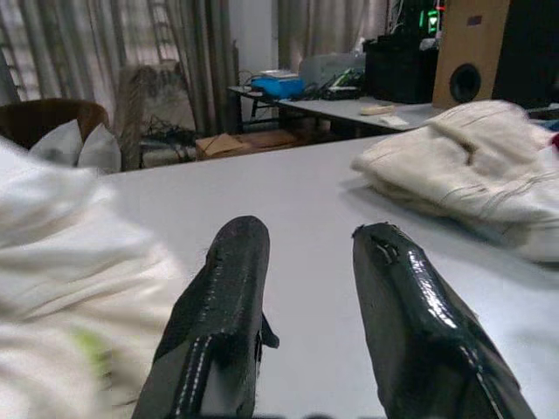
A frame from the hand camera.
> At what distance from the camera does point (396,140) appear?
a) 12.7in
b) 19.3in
b
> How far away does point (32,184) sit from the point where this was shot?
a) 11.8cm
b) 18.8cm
b
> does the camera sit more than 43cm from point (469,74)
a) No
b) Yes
b
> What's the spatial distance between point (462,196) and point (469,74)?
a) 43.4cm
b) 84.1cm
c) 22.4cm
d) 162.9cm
b
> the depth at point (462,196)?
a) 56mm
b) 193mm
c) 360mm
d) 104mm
c
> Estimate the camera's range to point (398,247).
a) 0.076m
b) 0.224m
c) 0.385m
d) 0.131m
a
